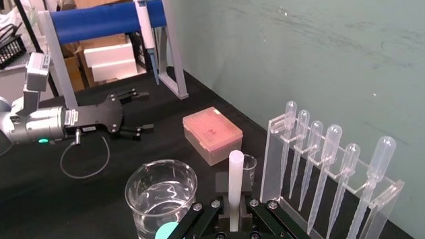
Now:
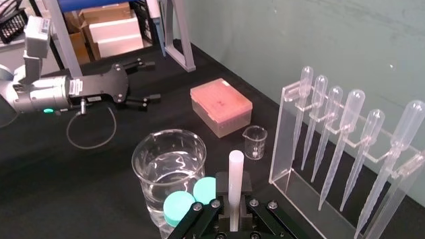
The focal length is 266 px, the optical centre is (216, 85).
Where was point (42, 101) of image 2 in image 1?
[38, 131]
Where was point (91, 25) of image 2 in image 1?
[85, 50]
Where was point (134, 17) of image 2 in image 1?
[128, 42]
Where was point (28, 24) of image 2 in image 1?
[30, 60]
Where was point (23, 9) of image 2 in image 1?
[19, 35]
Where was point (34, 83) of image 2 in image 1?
[30, 115]
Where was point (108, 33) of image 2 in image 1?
[103, 58]
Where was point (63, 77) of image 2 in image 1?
[59, 108]
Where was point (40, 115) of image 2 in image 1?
[34, 145]
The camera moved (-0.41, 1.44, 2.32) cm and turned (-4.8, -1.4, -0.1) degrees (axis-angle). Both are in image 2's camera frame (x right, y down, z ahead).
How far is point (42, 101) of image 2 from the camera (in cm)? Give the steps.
Same point in image 1: (38, 131)
Lens distortion: small
Corrected for the turn = (38, 131) rotated by (4.8, 1.4, 0.1) degrees = (49, 107)
Disparity in x = 49 - 42 = 7 px, too small to triangulate
Depth by eye: about 42.1 cm
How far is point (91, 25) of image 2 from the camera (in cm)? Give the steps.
Same point in image 1: (85, 50)
Lens distortion: small
Corrected for the turn = (85, 50) rotated by (4.8, 1.4, 0.1) degrees = (91, 27)
Disparity in y = 27 - 25 = 2 px, too small to triangulate
Depth by eye: about 169.0 cm
